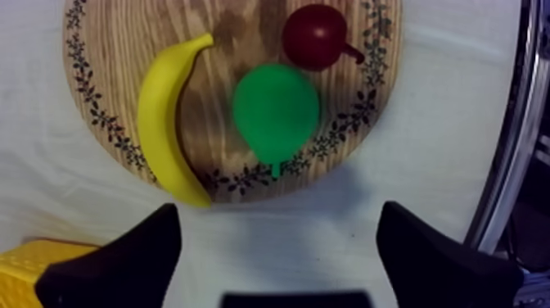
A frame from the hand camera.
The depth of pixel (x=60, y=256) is 329 mm.
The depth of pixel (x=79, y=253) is 349 mm.
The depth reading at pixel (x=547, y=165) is 280 mm.
